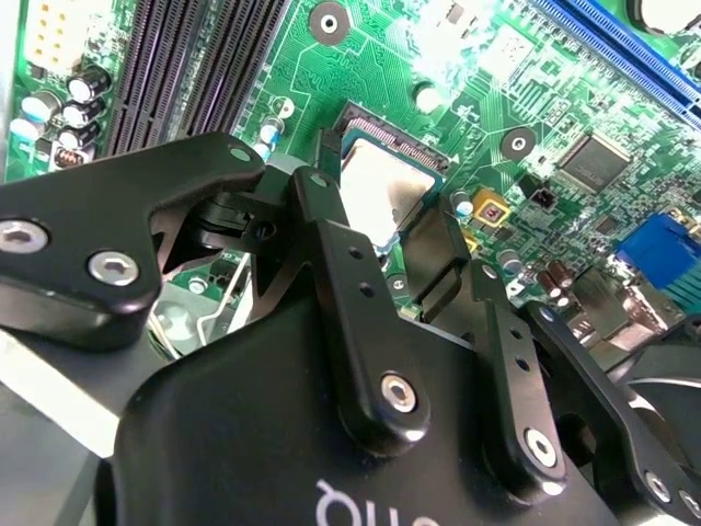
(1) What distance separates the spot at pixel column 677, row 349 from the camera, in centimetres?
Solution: 13.2 cm from the camera.
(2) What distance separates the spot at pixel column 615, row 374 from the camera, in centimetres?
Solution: 14.9 cm from the camera.
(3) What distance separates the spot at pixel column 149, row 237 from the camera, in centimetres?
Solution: 7.1 cm from the camera.
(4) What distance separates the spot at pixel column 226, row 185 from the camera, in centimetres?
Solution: 9.8 cm from the camera.
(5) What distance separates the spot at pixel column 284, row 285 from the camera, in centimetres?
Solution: 10.0 cm from the camera.
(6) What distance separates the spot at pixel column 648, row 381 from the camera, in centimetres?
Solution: 14.2 cm from the camera.
